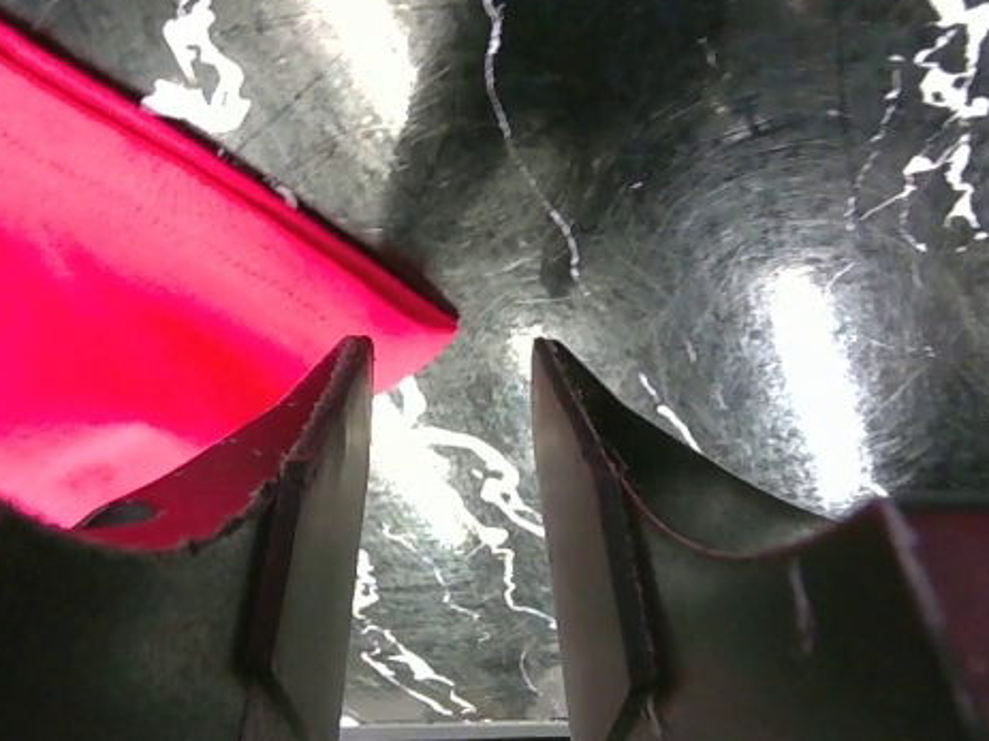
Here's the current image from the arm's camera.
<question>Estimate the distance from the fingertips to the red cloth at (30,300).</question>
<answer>around 8 centimetres</answer>
